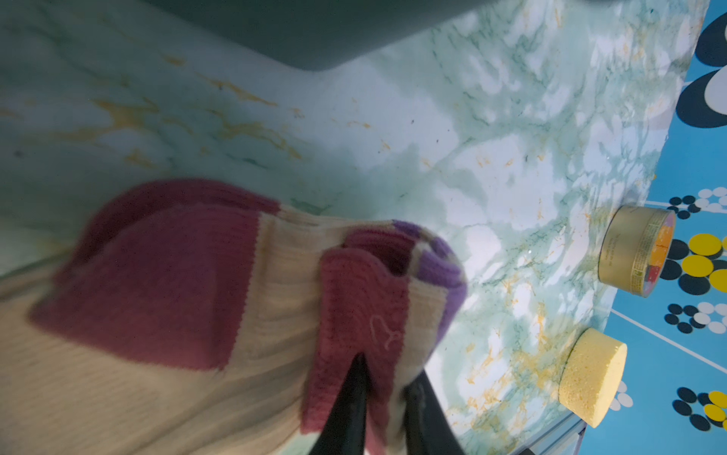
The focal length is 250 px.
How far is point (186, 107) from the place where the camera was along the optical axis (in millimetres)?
73

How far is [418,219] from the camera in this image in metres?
0.130

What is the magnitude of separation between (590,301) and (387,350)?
349 millimetres

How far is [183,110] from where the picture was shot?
72mm

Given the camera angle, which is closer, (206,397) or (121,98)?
(121,98)

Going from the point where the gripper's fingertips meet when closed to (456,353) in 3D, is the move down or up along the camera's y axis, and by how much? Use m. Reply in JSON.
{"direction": "down", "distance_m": 0.034}

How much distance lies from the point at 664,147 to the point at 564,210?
32.9 cm

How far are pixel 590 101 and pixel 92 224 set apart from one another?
0.295m

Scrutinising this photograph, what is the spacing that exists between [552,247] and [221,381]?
0.245 m

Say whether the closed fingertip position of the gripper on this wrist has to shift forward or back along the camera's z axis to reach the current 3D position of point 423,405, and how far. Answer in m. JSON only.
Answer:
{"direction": "back", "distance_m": 0.027}

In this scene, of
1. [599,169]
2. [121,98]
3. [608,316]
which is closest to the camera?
[121,98]

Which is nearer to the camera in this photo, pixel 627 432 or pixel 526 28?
pixel 526 28

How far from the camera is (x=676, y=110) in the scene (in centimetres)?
37.9

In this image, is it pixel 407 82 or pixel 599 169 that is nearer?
pixel 407 82

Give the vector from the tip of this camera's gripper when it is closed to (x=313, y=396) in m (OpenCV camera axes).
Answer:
(-0.026, 0.013, 0.004)

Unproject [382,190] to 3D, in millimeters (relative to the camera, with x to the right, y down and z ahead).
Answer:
(0, -13, 115)

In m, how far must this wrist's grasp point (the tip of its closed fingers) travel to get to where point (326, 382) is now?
0.023

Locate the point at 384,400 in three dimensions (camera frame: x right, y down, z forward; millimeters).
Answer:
(0, 50, 75)

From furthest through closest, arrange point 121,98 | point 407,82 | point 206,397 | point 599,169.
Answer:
point 599,169
point 407,82
point 206,397
point 121,98

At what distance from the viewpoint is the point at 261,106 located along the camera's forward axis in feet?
0.271

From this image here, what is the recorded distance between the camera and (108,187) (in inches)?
2.65

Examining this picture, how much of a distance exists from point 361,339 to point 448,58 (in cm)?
12.0

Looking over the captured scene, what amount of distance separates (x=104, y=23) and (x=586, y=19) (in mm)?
256

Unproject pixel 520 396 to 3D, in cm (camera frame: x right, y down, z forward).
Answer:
(13.5, 16.2, 25.0)

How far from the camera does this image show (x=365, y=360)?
8.4cm

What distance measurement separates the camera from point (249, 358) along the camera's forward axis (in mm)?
93

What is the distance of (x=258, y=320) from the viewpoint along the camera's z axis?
0.092 meters
